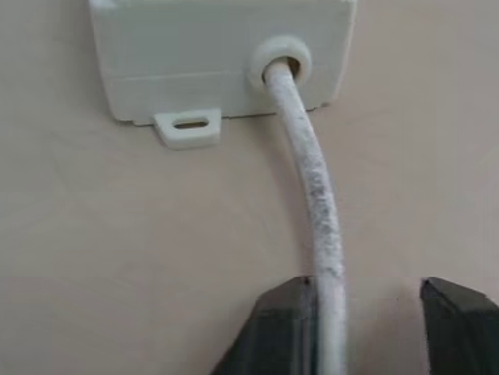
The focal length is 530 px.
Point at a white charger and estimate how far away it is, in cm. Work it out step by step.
Position in the image: (195, 16)
Endpoints: (97, 43), (348, 43)
Apparent span = 348 - 97 = 251 px
Real span ≈ 5.5 cm
Depth = focal length × real span / apparent span = 530 × 5.5 / 251 = 11.6 cm
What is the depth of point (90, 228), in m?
0.11
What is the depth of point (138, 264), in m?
0.10
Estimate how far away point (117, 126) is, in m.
0.12
